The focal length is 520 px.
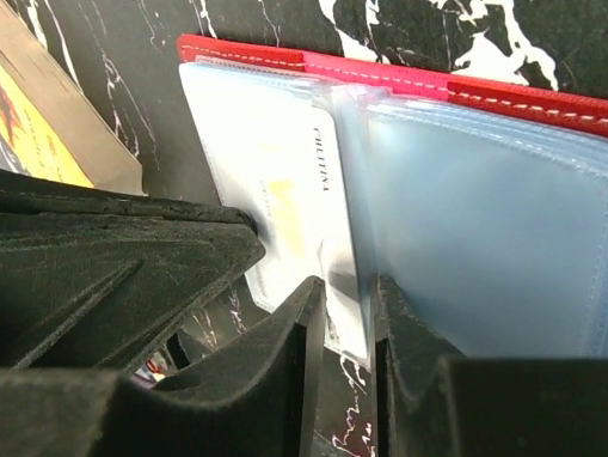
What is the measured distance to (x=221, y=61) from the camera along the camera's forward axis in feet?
0.516

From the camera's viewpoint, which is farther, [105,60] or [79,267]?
[105,60]

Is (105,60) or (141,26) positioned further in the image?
(105,60)

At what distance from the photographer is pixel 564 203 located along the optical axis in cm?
8.5

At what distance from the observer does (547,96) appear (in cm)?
8.7

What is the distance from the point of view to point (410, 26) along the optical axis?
0.340 feet

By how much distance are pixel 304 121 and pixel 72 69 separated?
0.598 ft

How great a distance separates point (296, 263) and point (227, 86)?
0.058 metres

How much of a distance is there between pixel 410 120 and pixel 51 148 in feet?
0.743

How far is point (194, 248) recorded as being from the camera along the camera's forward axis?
157 mm

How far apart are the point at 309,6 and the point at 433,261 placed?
67mm

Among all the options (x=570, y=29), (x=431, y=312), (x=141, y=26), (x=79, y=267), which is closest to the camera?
(x=570, y=29)

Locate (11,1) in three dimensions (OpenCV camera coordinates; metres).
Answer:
(-0.147, -0.115, 0.282)

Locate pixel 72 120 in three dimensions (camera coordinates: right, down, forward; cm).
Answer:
(-10.8, -5.1, 26.0)

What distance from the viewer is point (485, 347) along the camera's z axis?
117mm

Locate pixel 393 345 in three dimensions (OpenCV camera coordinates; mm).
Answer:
(16, 21, 91)

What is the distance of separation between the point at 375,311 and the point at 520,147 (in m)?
0.056

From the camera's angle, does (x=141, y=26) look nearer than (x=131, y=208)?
No

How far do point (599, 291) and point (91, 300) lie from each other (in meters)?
0.128

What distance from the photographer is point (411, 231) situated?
0.120m

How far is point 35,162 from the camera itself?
328 mm

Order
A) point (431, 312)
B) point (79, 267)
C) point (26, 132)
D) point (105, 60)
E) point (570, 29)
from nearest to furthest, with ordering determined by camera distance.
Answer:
point (570, 29) → point (431, 312) → point (79, 267) → point (105, 60) → point (26, 132)

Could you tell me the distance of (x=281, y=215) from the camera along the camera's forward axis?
0.523 feet
